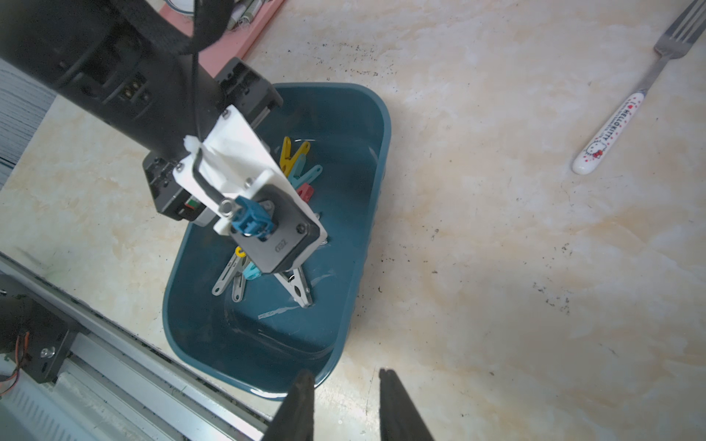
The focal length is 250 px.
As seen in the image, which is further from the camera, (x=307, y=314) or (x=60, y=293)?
(x=60, y=293)

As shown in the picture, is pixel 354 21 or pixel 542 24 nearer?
pixel 542 24

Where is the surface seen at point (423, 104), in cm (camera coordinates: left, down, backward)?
(-7.8, -12.1, -25.7)

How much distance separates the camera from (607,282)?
0.185m

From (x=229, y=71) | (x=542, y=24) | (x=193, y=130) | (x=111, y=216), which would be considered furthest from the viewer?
(x=111, y=216)

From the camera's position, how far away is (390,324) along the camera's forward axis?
0.216 m

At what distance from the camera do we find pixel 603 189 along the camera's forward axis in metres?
0.199

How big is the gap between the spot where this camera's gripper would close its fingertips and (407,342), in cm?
13.0

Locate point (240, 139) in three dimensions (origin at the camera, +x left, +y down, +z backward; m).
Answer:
(0.059, -0.045, -0.134)

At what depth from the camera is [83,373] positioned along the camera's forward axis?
0.276 metres

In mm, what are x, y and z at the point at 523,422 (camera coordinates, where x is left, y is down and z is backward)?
(-127, 131, -178)

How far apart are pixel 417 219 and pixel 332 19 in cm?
27.2

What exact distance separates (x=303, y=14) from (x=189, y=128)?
29.8 centimetres

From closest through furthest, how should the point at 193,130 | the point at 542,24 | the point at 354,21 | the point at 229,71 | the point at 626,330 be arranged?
the point at 193,130
the point at 229,71
the point at 626,330
the point at 542,24
the point at 354,21

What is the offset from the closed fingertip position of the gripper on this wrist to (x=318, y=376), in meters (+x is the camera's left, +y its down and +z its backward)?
(0.020, 0.036, -0.061)

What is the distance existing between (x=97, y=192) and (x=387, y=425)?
1.550 ft

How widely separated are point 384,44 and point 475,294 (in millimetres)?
272

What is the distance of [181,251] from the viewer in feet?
0.746

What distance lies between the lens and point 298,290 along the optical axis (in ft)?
0.792

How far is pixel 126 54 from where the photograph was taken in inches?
4.10

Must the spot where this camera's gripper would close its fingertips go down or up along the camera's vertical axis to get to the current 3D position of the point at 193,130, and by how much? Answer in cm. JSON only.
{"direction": "up", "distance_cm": 10.0}

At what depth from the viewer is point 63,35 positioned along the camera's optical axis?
9.1 cm

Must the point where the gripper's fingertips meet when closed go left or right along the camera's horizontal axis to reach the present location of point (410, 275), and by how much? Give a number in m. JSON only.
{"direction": "right", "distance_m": 0.055}

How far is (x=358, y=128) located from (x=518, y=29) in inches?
7.38

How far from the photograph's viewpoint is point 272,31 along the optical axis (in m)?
0.340

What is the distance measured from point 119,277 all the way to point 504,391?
42.1 centimetres

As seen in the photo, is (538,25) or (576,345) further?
(538,25)
